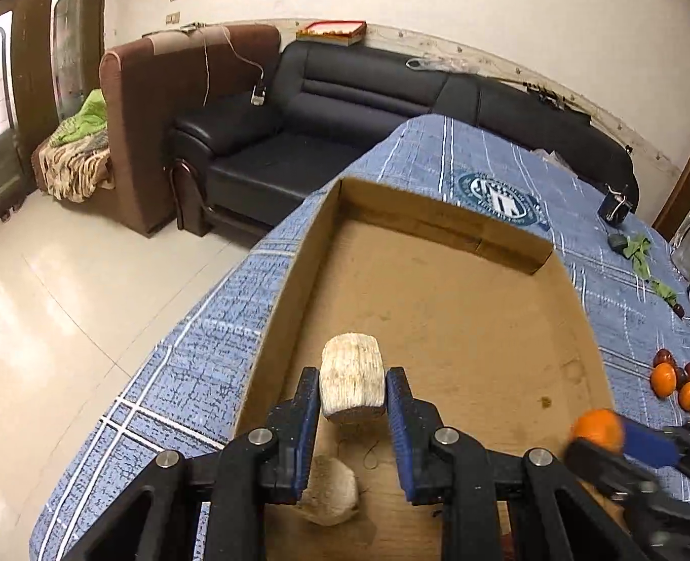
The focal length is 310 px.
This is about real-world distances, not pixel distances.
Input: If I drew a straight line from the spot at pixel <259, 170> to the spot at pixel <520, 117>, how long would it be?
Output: roughly 1066 millimeters
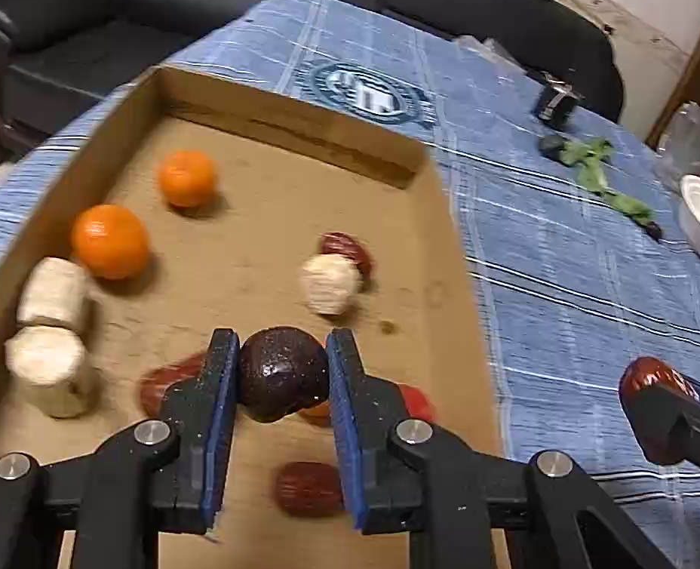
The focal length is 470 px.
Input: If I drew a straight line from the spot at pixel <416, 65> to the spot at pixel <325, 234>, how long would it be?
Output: roughly 414 millimeters
